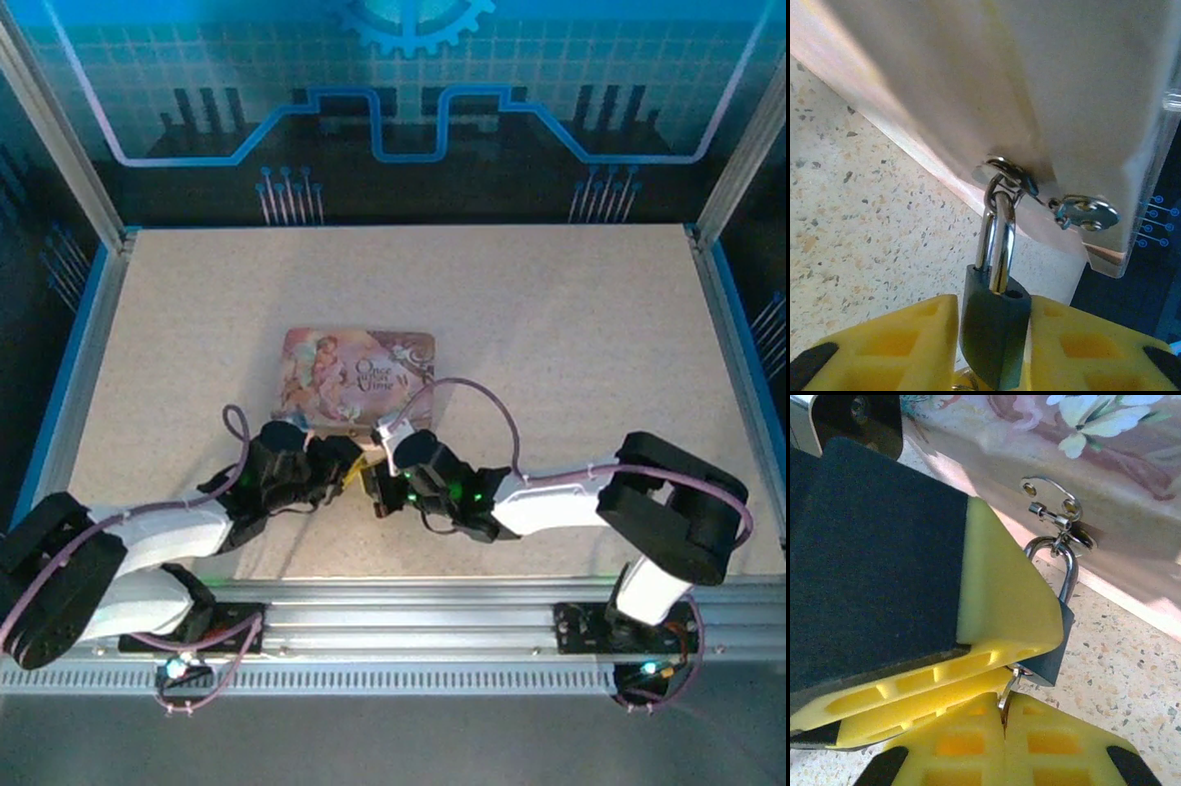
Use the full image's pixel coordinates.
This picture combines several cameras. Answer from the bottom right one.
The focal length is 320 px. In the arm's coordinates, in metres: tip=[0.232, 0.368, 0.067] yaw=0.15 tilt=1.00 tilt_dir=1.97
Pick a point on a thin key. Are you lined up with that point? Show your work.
Thin key: at (1007, 689)
Going straight down, the gripper lands at: (1006, 712)
Gap right in the picture ~ 0.002 m
Gap up in the picture ~ 0.006 m
Picture right, in the arm's axes = (cos(yaw), sin(yaw)) = (cos(0.15), sin(0.15)) = (0.989, 0.149)
Picture up, in the arm's axes = (-sin(yaw), cos(yaw)) = (-0.149, 0.989)
Move = gap right * picture right + gap up * picture up = 0.002 * (0.989, 0.149) + 0.006 * (-0.149, 0.989) = (0.001, 0.006) m
New position = tip + move = (0.232, 0.368) + (0.001, 0.006) = (0.233, 0.374) m
Length of the move = sqrt(0.001**2 + 0.006**2) = 0.006 m
Lined up (within 0.02 m)? 0.006 < 0.02, so yes
